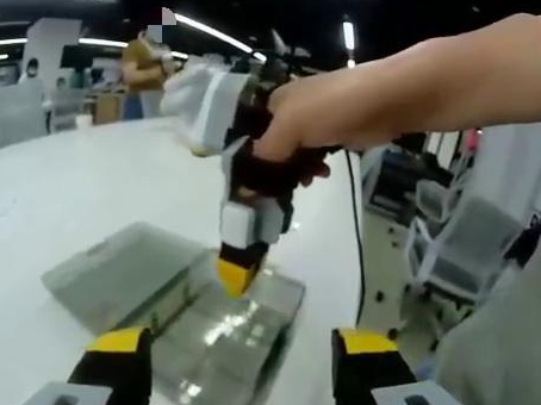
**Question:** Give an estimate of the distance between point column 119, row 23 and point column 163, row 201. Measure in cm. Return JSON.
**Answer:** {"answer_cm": 489.3}

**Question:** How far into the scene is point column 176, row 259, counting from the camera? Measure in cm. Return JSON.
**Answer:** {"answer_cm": 28.0}

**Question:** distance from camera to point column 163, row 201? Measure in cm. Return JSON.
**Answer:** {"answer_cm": 44.0}

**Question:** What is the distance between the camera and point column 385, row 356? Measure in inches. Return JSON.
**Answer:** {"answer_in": 3.0}

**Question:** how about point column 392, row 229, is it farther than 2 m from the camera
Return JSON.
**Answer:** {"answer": true}

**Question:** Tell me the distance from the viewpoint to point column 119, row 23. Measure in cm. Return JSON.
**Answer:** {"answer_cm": 311.1}

